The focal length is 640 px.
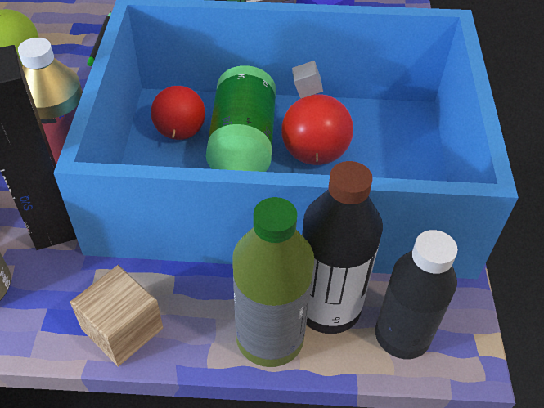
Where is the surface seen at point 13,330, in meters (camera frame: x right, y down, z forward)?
(-0.232, 0.114, 0.564)

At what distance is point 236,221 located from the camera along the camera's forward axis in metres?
0.563

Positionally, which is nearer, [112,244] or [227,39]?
[112,244]

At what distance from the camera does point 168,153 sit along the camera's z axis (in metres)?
0.704

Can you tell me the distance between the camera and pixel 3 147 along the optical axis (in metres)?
0.513

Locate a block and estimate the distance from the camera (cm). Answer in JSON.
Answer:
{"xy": [307, 79], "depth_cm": 65.2}

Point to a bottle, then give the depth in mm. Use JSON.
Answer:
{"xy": [417, 296], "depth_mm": 486}

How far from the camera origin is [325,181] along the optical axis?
0.526m

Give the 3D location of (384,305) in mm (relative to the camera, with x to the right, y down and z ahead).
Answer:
(93, 84, 532)

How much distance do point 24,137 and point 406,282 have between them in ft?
1.069

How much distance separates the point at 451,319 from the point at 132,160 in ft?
1.208

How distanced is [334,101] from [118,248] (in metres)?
0.263

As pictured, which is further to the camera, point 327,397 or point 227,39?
point 227,39

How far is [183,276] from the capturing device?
1.987 feet

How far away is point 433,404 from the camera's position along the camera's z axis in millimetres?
547

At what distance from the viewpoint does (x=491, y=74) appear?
6.763 feet

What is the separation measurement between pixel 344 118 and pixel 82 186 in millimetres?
272

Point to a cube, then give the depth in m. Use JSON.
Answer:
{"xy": [118, 315], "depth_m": 0.519}

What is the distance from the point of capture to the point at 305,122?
64.4 cm

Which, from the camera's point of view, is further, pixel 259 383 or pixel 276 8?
pixel 276 8
